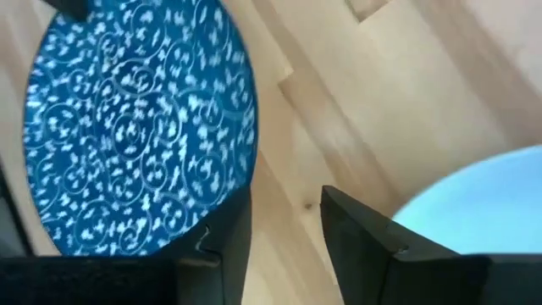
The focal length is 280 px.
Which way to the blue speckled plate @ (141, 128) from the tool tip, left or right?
left
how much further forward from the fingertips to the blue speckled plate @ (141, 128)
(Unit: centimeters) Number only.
8
